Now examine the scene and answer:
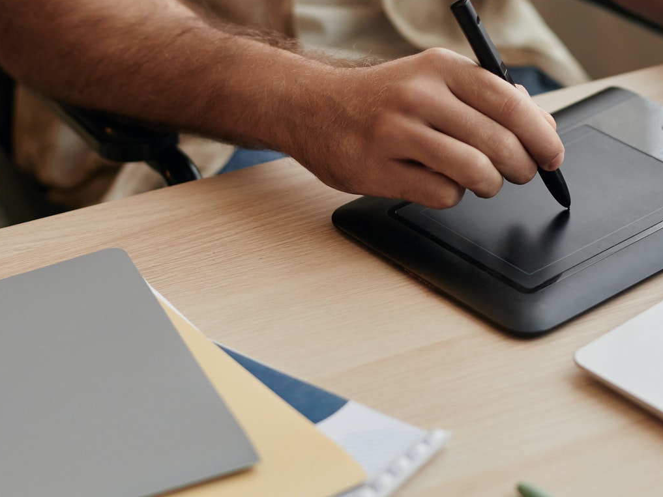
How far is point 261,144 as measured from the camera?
2.46 ft

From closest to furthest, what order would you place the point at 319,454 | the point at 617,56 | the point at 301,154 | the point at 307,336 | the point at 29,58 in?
the point at 319,454 < the point at 307,336 < the point at 301,154 < the point at 29,58 < the point at 617,56

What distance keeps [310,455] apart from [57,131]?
0.66m

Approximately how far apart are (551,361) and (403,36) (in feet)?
2.16

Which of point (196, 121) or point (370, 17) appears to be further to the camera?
point (370, 17)

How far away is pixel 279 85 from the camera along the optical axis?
2.40 feet

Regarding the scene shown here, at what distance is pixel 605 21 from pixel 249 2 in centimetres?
112

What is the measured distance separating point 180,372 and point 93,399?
0.04m

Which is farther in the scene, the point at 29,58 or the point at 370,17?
the point at 370,17

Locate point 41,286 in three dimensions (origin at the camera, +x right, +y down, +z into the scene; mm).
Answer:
(-167, 22, 602)

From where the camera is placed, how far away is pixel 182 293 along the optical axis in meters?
0.61

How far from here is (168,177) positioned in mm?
779

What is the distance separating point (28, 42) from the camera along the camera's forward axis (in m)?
0.89

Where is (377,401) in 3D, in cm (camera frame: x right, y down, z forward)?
(2, 8, 51)

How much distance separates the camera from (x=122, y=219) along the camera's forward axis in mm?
684

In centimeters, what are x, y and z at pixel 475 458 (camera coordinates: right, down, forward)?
(7, 10, 47)

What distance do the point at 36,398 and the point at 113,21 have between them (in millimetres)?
434

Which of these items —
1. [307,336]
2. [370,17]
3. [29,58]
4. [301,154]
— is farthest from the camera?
[370,17]

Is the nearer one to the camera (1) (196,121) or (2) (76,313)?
(2) (76,313)

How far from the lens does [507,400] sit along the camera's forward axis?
19.9 inches

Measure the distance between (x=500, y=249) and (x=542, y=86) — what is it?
1.73ft

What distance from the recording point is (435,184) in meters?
0.62

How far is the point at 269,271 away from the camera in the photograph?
0.63 m
